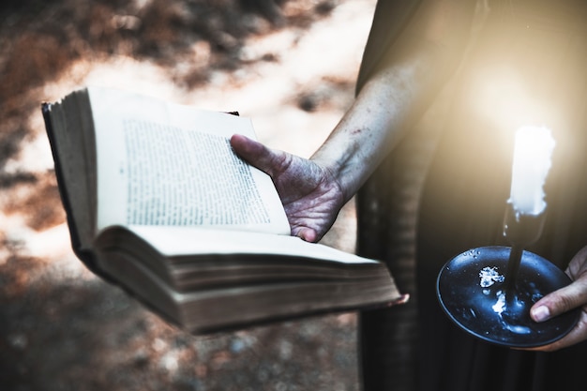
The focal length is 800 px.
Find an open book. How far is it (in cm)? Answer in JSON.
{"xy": [191, 217], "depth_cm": 67.3}
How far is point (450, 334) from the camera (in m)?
0.94
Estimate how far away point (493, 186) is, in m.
0.86
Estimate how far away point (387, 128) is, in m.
0.86
